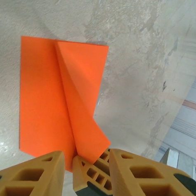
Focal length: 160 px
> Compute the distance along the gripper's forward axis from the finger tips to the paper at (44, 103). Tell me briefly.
Approx. 2.4 in.
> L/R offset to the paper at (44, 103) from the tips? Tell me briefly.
Around 1.5 in to the left.
